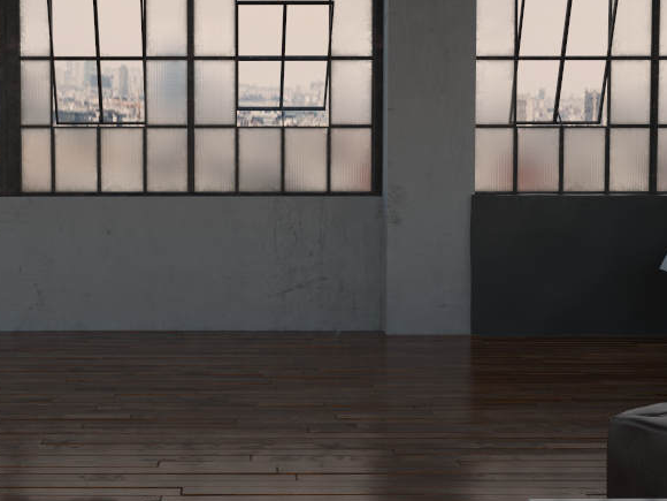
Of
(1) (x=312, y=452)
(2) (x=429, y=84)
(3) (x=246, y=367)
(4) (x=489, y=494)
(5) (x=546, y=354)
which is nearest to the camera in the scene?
(4) (x=489, y=494)

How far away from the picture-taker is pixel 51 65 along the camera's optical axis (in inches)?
258

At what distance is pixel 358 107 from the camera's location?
267 inches

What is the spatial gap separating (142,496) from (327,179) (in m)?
3.70

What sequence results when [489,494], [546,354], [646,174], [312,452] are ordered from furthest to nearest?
[646,174] > [546,354] > [312,452] > [489,494]

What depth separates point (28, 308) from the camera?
6619mm

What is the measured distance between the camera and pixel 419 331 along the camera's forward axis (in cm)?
668

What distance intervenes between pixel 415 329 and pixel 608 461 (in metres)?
3.66

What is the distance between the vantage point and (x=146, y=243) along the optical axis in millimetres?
6657

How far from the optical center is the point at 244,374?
5.37m

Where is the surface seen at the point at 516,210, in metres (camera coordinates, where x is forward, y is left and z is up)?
(6.66, -1.17, 0.26)

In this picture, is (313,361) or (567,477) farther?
(313,361)

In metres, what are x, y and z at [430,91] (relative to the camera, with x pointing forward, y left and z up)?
(6.56, -0.62, 1.02)

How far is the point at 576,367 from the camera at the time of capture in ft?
18.7

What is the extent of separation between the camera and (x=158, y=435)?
4.14 metres

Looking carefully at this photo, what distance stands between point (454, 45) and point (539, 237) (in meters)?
1.35

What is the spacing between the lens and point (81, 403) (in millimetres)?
4653

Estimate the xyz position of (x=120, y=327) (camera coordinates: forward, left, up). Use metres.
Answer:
(6.69, 1.41, -0.51)

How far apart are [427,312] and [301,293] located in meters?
0.82

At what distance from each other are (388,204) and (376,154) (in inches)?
15.5

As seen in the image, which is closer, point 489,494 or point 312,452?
point 489,494

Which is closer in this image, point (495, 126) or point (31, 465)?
point (31, 465)

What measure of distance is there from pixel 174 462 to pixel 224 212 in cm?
308
